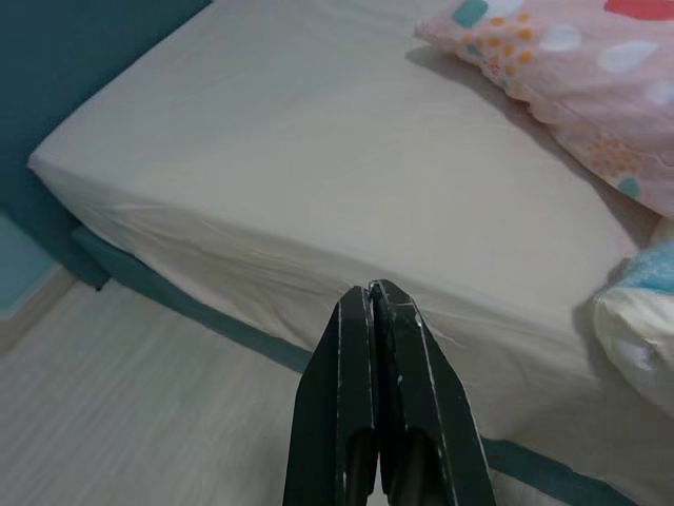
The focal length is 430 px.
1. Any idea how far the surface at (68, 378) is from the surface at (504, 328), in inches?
35.6in
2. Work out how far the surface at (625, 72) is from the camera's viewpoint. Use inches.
16.6in
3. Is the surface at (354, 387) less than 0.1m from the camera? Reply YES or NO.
YES
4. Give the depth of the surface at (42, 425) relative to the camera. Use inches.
34.0in
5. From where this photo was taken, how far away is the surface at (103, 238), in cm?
78.2cm
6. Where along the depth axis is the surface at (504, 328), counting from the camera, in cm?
41.9cm
